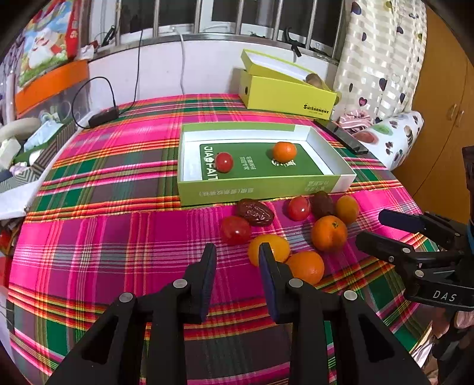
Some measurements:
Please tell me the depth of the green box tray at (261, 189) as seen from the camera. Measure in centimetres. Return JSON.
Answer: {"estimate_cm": 21}
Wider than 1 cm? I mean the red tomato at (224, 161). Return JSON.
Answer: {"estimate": true}
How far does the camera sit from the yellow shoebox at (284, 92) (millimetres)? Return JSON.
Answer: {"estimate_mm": 415}
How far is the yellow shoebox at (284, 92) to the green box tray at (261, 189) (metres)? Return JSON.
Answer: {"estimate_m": 0.36}
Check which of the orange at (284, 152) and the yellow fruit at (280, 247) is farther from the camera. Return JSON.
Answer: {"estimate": "orange"}
